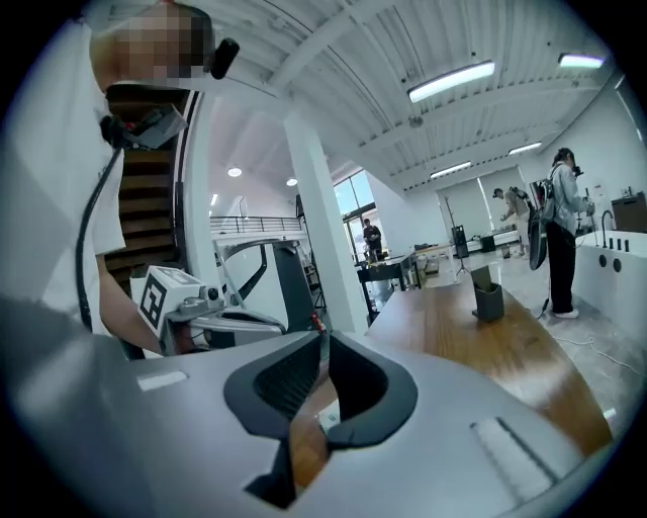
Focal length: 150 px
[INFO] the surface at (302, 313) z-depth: 4 feet.
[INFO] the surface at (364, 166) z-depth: 9 feet.
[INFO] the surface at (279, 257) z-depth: 4 feet.
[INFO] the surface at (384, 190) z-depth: 18 feet.
